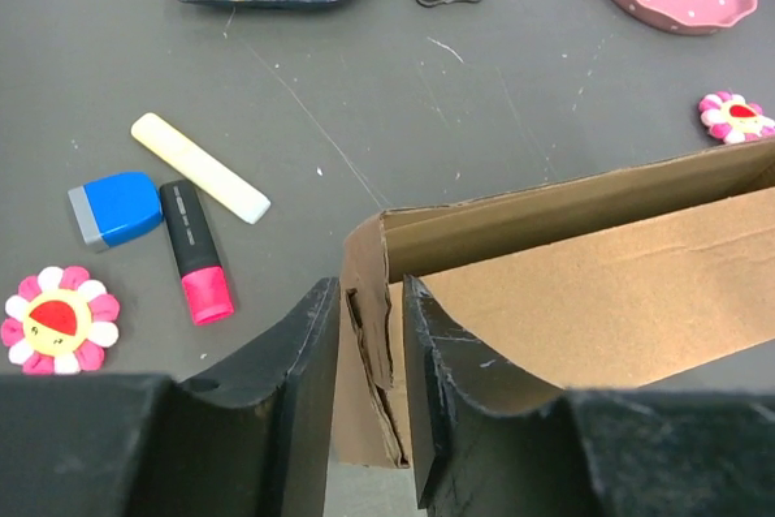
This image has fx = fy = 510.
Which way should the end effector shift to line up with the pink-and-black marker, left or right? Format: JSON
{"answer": "left"}

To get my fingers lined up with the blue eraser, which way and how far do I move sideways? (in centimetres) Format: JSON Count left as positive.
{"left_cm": 16.9}

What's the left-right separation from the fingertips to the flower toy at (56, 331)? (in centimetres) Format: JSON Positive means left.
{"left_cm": 18.9}

